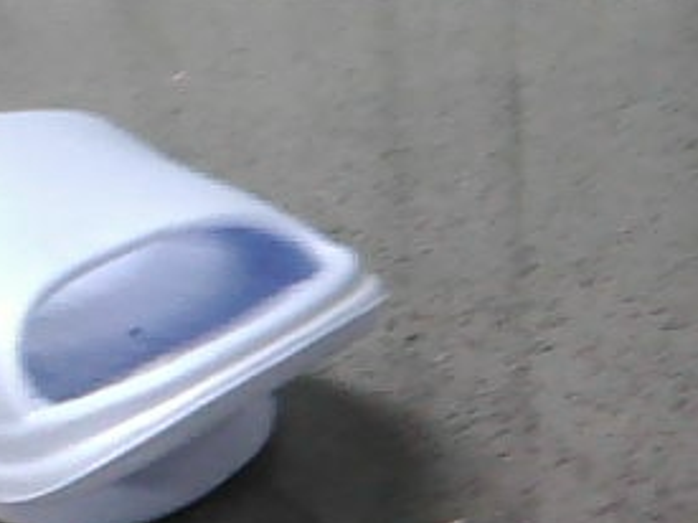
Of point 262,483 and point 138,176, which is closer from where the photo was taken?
point 138,176

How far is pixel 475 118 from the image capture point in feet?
1.678

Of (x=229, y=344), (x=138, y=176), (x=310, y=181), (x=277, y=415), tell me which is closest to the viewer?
(x=229, y=344)

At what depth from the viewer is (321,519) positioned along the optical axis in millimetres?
308

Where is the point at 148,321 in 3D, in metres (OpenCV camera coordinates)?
(-0.046, 0.014, 0.286)

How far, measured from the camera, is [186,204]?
0.897 feet

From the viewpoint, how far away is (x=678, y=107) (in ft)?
1.604

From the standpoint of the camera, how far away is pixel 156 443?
0.235 meters

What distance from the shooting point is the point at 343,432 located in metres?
0.339

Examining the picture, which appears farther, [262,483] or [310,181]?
[310,181]

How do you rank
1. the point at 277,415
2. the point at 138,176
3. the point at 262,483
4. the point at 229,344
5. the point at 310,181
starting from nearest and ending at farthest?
the point at 229,344, the point at 138,176, the point at 262,483, the point at 277,415, the point at 310,181

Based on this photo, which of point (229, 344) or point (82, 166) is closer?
point (229, 344)

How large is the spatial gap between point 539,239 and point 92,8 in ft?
1.324

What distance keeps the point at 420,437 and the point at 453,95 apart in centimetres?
23.8

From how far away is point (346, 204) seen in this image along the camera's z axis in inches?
18.18

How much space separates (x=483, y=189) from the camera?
455 mm

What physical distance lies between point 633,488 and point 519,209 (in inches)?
6.11

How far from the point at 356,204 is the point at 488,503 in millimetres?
179

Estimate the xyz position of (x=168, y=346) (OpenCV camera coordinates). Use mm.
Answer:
(-40, 19, 279)

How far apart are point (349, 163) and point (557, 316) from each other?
146 millimetres

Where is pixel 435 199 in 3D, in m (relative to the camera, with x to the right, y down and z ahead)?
(0.031, -0.023, 0.453)

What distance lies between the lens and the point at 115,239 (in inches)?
10.20

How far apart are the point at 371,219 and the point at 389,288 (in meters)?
0.049
